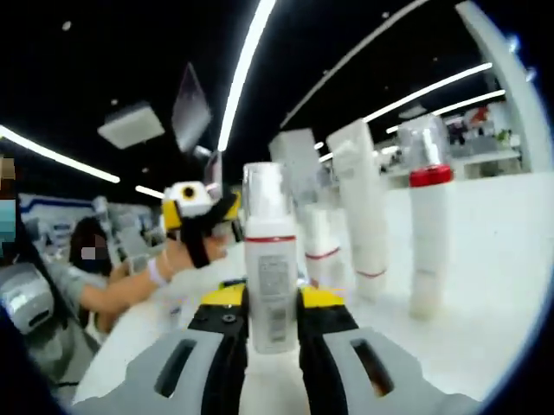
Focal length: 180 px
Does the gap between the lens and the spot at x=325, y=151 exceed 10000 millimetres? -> no
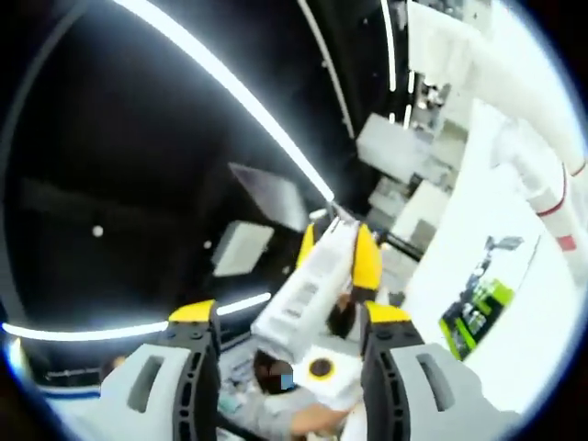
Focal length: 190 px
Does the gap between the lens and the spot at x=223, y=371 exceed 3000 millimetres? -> yes
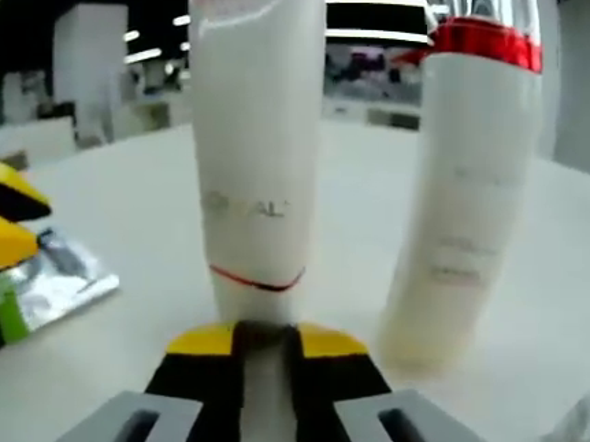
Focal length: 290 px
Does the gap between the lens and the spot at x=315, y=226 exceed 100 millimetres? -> yes
